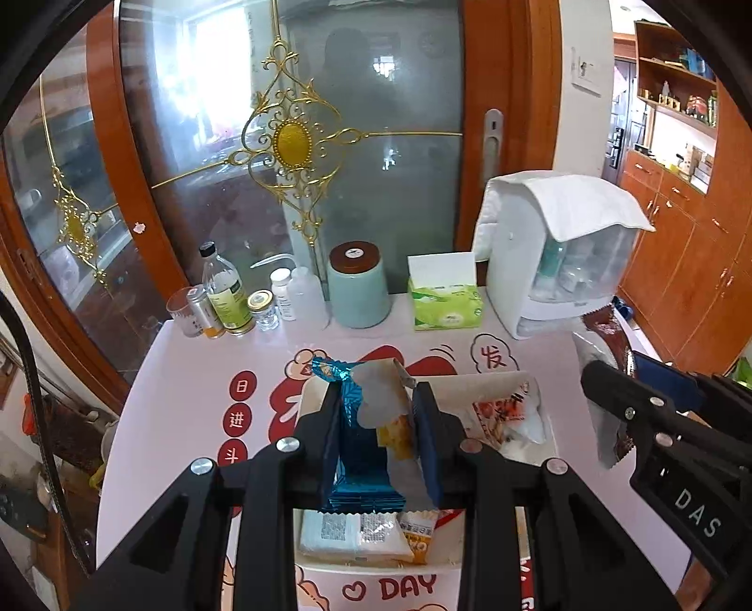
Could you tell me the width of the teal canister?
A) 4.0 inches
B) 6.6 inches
A)
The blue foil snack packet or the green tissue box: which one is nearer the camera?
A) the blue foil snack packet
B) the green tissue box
A)
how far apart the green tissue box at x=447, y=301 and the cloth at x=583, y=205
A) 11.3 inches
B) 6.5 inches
A)
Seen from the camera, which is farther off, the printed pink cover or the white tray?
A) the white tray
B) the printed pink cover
B)
